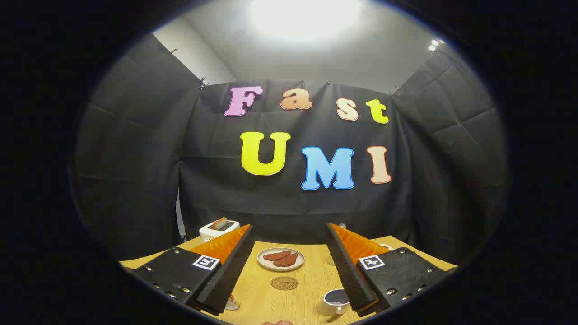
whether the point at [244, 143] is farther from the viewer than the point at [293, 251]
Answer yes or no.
Yes

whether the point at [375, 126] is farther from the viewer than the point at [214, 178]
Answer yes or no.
Yes

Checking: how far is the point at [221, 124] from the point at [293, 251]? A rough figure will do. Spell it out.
Nine hundred seventy-four millimetres

